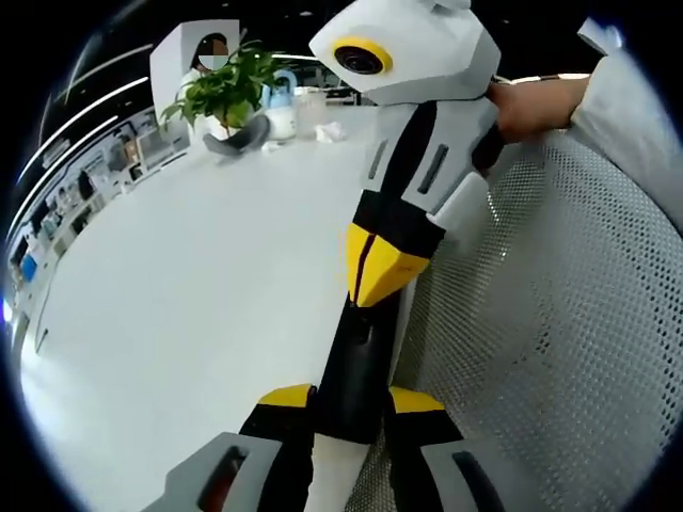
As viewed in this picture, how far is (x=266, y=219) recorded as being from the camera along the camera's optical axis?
24.7 cm

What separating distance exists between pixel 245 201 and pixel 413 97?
0.872 feet

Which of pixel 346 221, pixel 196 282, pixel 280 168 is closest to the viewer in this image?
pixel 196 282

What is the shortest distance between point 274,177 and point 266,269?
8.25 inches

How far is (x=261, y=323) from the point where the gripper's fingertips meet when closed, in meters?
0.073

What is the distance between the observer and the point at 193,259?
0.204 metres

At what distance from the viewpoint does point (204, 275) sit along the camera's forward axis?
18.8cm

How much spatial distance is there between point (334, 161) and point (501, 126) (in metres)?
0.331

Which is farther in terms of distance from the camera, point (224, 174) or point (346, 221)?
point (224, 174)

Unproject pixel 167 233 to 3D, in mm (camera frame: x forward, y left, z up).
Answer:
(246, 275, 57)

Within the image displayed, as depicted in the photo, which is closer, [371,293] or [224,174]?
[371,293]

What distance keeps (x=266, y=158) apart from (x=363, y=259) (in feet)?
1.338

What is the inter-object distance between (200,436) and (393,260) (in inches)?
6.55

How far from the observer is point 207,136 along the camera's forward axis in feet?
1.198

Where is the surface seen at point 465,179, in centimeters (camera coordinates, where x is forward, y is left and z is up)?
(8.2, -4.8, 3.9)

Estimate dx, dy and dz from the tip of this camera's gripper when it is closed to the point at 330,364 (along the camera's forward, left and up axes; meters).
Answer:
(0.005, 0.011, -0.006)

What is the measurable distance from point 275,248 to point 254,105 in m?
0.493

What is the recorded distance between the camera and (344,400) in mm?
113

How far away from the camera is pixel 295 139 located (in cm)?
49.7

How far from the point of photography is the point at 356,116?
2.418 feet

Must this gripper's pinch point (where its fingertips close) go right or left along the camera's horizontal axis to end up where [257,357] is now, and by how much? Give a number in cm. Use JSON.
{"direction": "left", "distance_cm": 6.2}

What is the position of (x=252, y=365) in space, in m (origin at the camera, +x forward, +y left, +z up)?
(0.132, 0.068, -0.063)

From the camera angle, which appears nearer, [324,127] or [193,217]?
[193,217]

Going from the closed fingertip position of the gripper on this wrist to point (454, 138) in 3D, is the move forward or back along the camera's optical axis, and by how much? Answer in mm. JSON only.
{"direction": "back", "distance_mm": 44}

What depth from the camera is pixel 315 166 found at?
13.79 inches

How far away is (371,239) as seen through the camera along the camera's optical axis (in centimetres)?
12.8

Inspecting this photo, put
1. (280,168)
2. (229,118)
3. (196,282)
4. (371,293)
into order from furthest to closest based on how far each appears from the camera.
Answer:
(229,118) > (280,168) > (196,282) > (371,293)
